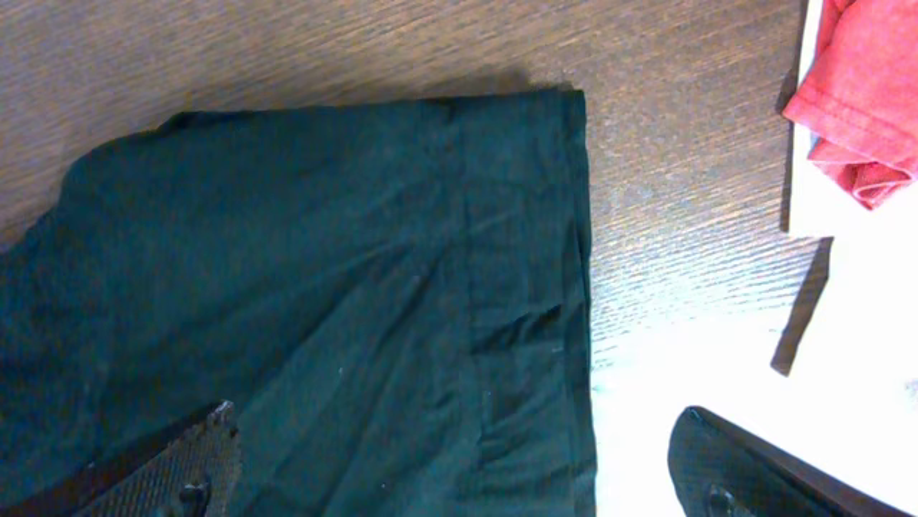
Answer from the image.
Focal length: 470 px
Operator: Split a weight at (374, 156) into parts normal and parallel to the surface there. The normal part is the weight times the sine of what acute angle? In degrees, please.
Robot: 88
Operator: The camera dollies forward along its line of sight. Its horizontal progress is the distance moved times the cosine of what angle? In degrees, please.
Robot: 81
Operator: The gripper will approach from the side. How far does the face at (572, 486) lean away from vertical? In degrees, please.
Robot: 90
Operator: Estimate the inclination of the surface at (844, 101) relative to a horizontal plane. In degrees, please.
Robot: 15
